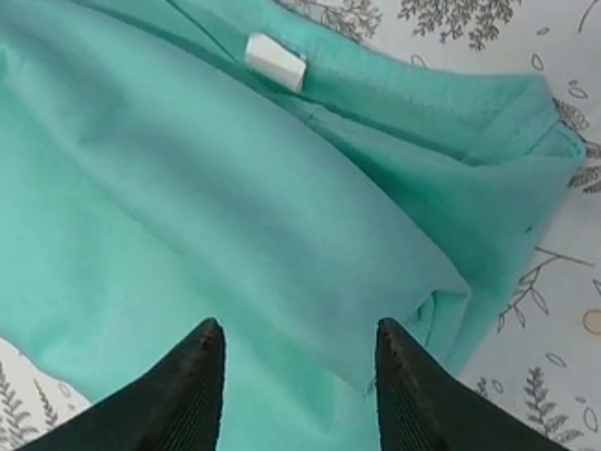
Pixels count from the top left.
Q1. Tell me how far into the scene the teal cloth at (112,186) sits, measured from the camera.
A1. ~23.7cm

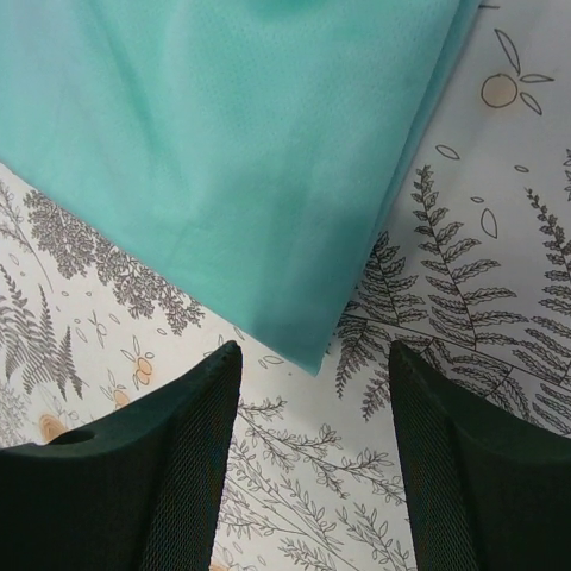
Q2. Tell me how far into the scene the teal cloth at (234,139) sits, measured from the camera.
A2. ~13.0cm

